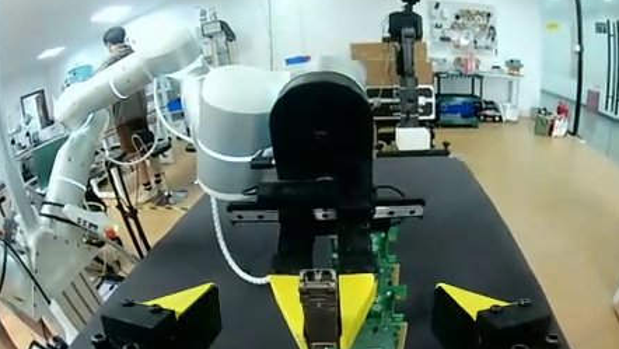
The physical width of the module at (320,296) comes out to 1.5 centimetres.
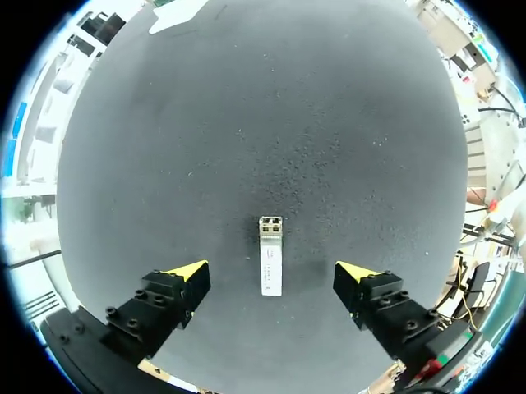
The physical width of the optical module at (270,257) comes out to 1.3 centimetres.
